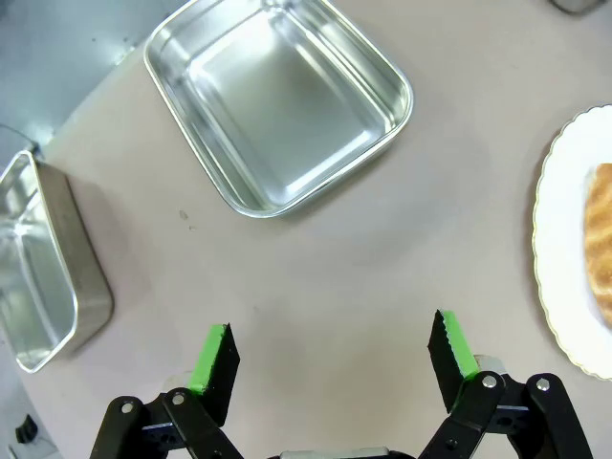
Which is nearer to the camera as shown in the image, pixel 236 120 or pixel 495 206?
pixel 495 206

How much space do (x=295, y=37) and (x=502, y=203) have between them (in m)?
0.207

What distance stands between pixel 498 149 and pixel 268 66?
19.0cm

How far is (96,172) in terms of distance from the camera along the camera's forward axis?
0.924ft

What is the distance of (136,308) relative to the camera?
265mm

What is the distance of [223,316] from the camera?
250 millimetres

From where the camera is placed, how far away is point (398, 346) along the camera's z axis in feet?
0.742

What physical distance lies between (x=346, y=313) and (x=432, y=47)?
0.711 ft

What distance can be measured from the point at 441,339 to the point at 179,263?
0.673 ft

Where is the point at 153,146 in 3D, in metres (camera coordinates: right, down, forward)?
(-0.131, -0.075, 0.272)

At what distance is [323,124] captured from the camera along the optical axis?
24.5 centimetres

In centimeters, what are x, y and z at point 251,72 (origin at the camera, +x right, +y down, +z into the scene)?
(-4.5, -13.2, 25.8)

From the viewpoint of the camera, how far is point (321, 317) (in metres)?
0.237

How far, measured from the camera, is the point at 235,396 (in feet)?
0.802

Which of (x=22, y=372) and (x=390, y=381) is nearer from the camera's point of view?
(x=390, y=381)

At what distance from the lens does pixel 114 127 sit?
0.282 meters

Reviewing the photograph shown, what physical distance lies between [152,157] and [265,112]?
0.105m

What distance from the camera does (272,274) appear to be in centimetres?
24.6

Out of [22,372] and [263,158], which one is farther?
[22,372]

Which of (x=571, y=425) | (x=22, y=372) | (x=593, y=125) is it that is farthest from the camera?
(x=22, y=372)

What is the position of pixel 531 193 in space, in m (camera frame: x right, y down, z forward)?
(0.165, -0.030, 0.216)

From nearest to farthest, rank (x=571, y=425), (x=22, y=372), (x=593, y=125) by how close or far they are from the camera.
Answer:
(x=571, y=425), (x=593, y=125), (x=22, y=372)

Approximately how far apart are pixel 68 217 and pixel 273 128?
0.196 metres
